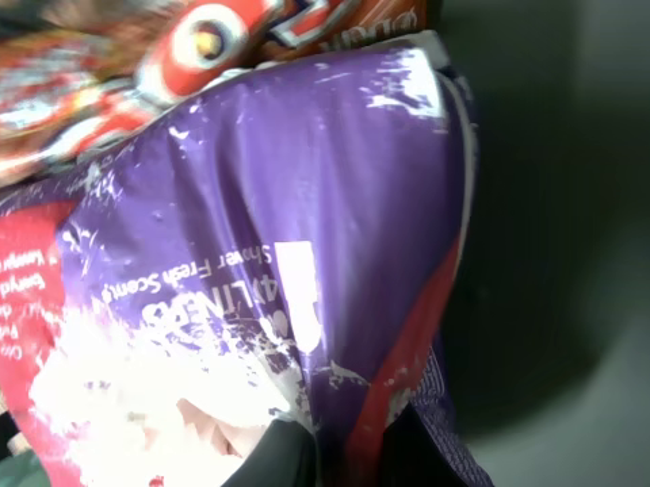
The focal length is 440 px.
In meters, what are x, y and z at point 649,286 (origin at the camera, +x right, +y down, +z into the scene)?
(0.084, 0.011, 0.110)

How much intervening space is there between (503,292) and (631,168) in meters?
0.04

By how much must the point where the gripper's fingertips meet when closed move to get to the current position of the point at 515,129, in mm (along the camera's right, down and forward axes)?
(47, -64, 17)

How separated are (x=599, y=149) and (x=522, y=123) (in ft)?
0.07

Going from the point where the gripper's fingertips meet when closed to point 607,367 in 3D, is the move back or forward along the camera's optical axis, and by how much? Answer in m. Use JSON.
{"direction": "forward", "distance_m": 0.023}

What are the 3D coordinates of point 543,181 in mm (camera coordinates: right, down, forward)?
(58, -16, 113)

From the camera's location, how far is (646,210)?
106 millimetres

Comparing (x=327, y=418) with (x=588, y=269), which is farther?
(x=588, y=269)

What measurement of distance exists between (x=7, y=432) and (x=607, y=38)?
0.24 metres

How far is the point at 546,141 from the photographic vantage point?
11.0 centimetres

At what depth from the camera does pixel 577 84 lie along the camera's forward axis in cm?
10.4

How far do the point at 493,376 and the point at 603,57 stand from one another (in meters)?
0.09

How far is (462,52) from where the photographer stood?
0.367ft

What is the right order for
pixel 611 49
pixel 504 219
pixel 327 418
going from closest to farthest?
pixel 327 418
pixel 611 49
pixel 504 219

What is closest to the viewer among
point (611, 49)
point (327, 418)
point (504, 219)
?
point (327, 418)

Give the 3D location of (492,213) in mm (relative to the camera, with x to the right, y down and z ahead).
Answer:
(46, -8, 120)

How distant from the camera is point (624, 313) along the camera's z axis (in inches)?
4.47

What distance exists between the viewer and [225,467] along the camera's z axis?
0.329 ft

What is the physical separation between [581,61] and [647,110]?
0.02m

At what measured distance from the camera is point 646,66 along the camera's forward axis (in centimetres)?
9.7

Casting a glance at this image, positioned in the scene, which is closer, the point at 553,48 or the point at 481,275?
the point at 553,48

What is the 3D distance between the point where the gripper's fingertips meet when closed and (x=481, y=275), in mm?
57

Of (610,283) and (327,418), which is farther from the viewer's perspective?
(610,283)

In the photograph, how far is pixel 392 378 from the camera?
0.08 m

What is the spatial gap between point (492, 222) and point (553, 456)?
75 mm

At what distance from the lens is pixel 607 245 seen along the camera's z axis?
0.366 ft

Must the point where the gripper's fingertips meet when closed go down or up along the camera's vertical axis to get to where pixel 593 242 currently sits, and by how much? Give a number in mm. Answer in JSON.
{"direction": "up", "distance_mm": 34}
